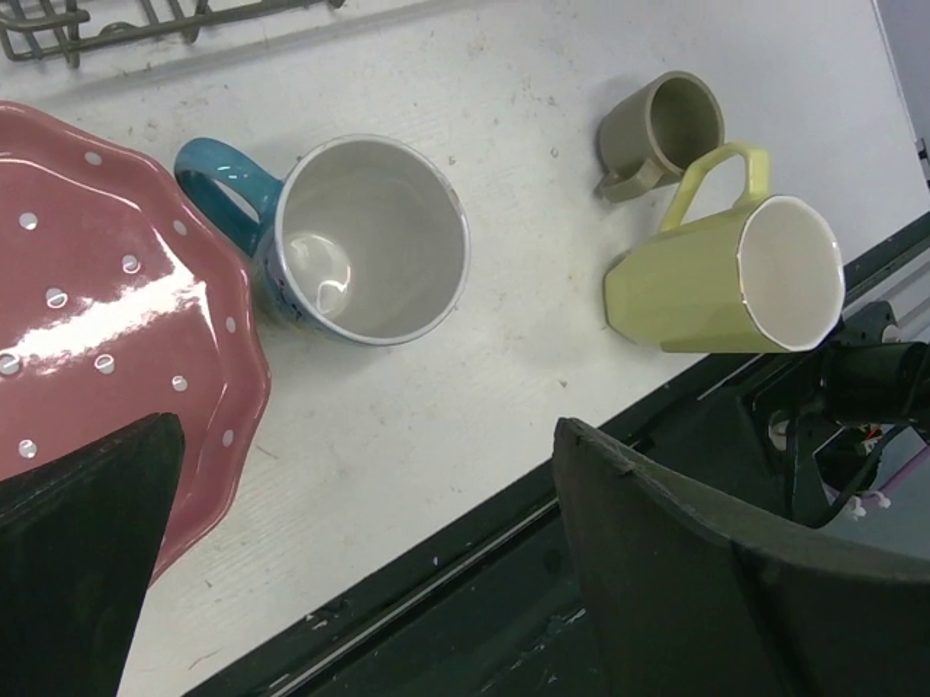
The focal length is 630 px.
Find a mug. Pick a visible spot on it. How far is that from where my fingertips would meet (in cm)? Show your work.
Where the fingertips would meet: pixel (365, 427), depth: about 14.9 cm
Mug: pixel (731, 283), depth: about 31.8 cm
Ahead = object depth - fingertip depth = 31.8 - 14.9 = 16.9 cm
Right of the fingertips: about 18.0 cm
Down from the fingertips: about -5.4 cm
Straight-line distance = sqrt(ahead^2 + right^2 + down^2) = sqrt(16.9^2 + 18.0^2 + (-5.4)^2) = 25.3 cm
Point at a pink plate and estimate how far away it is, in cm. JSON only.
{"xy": [12, 283], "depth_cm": 24.0}
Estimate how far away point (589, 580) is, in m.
0.12
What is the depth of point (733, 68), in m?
0.48
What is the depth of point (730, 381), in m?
0.47
